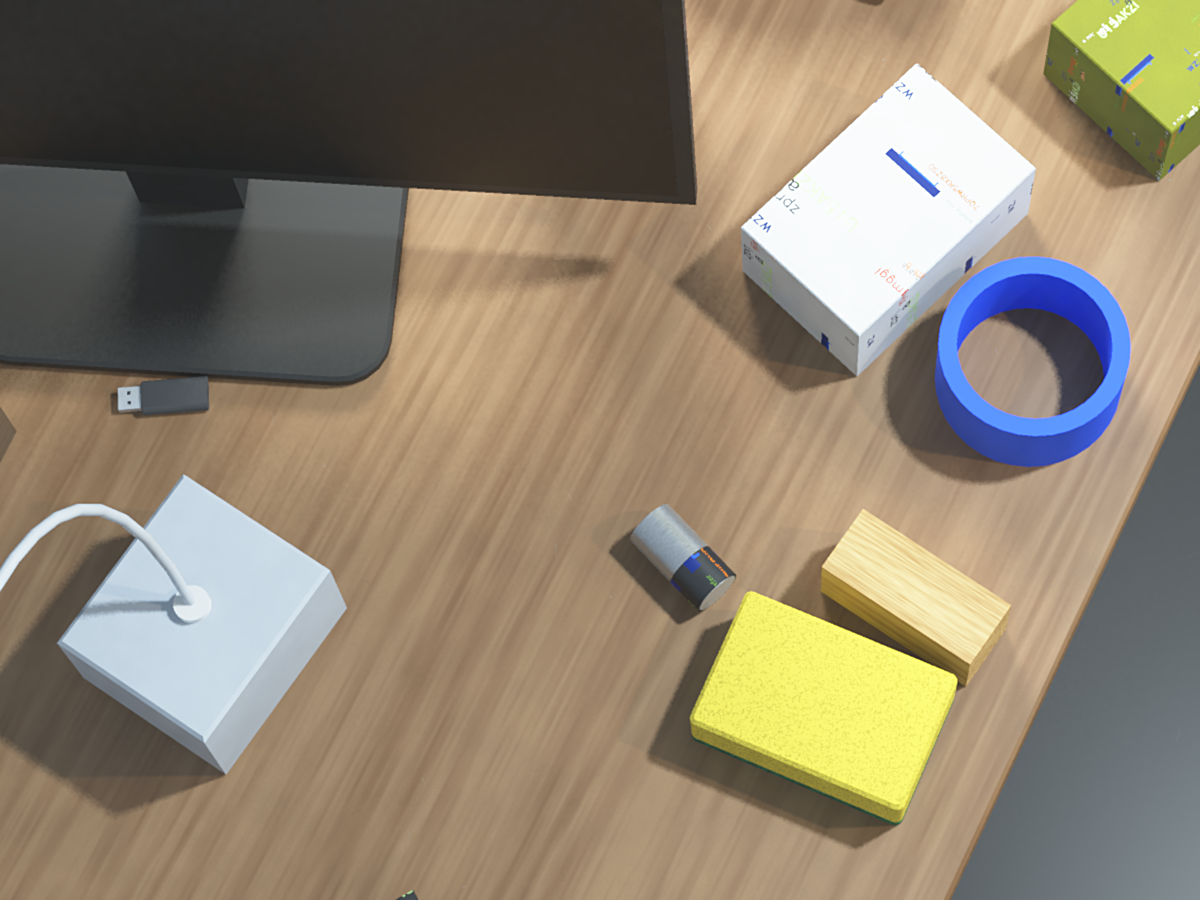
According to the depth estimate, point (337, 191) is 5.8 feet from the camera.
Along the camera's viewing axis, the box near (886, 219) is 5.6 feet out.
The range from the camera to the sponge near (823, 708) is 5.4 feet.
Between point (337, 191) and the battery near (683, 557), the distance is 0.9 feet.
